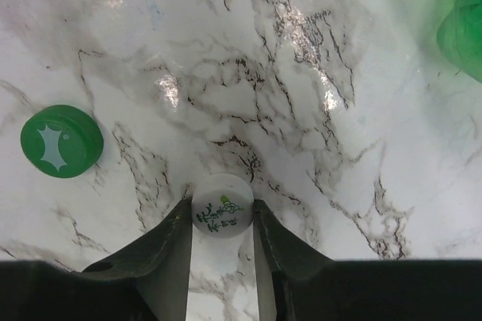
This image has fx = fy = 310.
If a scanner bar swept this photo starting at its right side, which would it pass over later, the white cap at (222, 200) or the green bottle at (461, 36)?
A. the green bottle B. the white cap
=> B
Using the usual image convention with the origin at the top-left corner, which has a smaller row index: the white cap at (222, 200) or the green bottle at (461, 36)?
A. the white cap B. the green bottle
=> B
